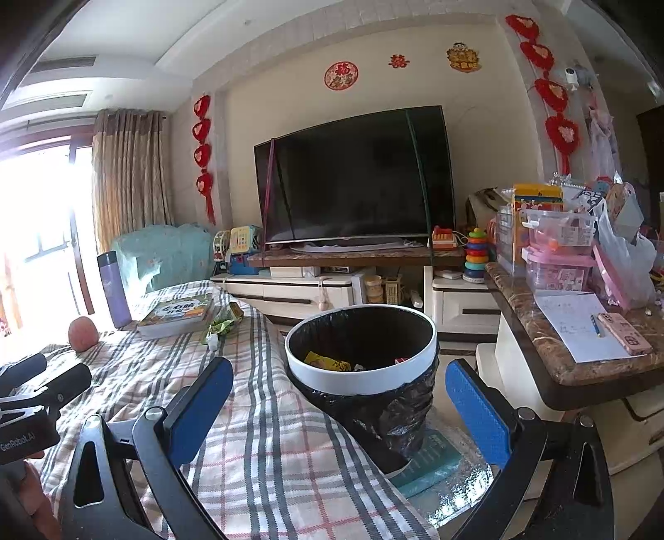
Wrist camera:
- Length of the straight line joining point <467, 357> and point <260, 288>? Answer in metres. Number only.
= 1.25
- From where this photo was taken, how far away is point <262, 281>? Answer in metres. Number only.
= 1.55
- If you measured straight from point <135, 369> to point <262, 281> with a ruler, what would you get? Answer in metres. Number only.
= 1.26
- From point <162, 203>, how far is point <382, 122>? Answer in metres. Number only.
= 2.36
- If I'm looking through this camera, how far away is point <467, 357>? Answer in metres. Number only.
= 1.02
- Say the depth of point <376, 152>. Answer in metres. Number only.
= 1.23
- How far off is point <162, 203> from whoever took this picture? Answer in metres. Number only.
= 2.18
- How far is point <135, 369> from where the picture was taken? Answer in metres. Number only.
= 0.31
